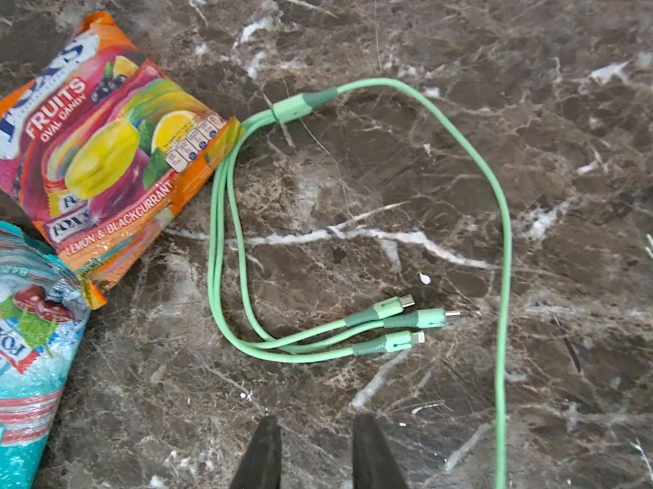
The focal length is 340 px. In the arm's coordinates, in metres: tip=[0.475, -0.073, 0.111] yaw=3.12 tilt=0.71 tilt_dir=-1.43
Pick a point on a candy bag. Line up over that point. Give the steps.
Candy bag: at (96, 149)
Spot straight below the gripper: (336, 384)
Gap right in the picture: about -0.137 m
Gap up in the picture: about 0.126 m
Picture right, in the arm's axes = (cos(yaw), sin(yaw)) = (cos(3.12), sin(3.12)) = (-1.000, 0.022)
Picture up, in the arm's axes = (-sin(yaw), cos(yaw)) = (-0.022, -1.000)
Move = gap right * picture right + gap up * picture up = -0.137 * (-1.000, 0.022) + 0.126 * (-0.022, -1.000) = (0.134, -0.129) m
Goal = tip + move = (0.475, -0.073) + (0.134, -0.129) = (0.609, -0.202) m
Distance to move = sqrt(0.134^2 + (-0.129)^2) = 0.186 m
Lined up before moving (within 0.02 m)? 0.186 >= 0.02, so no
